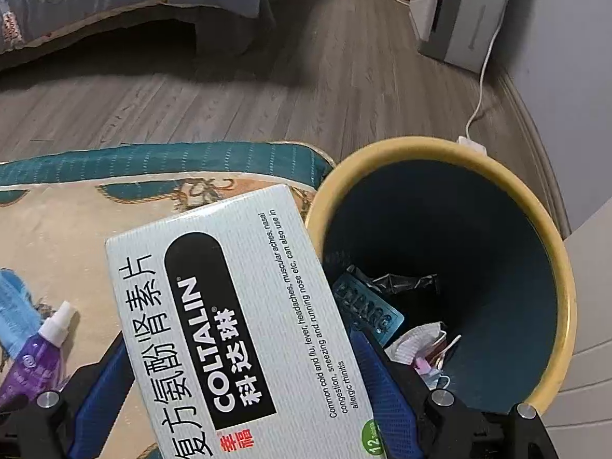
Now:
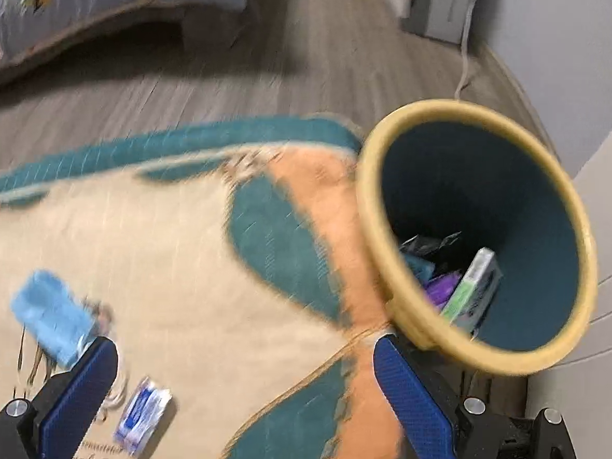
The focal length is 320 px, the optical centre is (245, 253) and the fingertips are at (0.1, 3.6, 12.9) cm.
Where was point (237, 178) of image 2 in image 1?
[187, 204]
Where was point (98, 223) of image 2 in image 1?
[63, 230]
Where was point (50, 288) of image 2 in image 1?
[11, 287]
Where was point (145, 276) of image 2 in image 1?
[93, 289]
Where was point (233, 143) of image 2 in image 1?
[191, 168]
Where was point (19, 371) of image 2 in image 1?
out of view
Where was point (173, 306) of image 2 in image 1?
[112, 322]
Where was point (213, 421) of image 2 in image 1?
[129, 434]
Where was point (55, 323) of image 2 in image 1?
[10, 320]
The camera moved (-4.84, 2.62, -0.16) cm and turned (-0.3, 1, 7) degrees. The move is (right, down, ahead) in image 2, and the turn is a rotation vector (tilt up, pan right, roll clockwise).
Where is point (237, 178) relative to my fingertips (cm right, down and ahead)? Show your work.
In image 1: (187, 204)
Lens distortion: small
With the camera's turn undone = (187, 204) rotated by (0.3, -1, -7) degrees = (176, 210)
Parallax in x = 176 − 237 = -61 px
Pixels from centre = 176 − 245 = -69 px
Depth = (focal length × move right − pixels from centre × move ahead) ÷ parallax = (320 × (-4.84) − (-69) × (-0.16)) ÷ (-61) = (-1548.8 − 11.04) ÷ (-61) = -1559.84 ÷ (-61) = 25.6 cm
Right of the camera = (x − centre x) × depth ÷ focal length = (237 − 245) × 25.6 ÷ 320 = -0.6 cm
Down from the camera = (y − centre y) × depth ÷ focal length = (178 − 253) × 25.6 ÷ 320 = -6.0 cm
From the fingertips = (right, down, depth) − fingertips = (-0.6, -6.0, 25.6) − (0.1, 3.6, 12.9) = (-0.7, -9.6, 12.7) cm
Would closing now pinch that exact spot? no
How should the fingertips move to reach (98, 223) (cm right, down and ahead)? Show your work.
In image 1: (63, 230)
Lens distortion: too large to triangulate
Depth ≈ 27.3 cm
Right of the camera ≈ -13.6 cm
Down from the camera ≈ -2.7 cm
From the fingertips = (right, down, depth) − fingertips = (-13.6, -2.7, 27.3) − (0.1, 3.6, 12.9) = (-13.7, -6.3, 14.4) cm
Would closing now pinch that exact spot? no
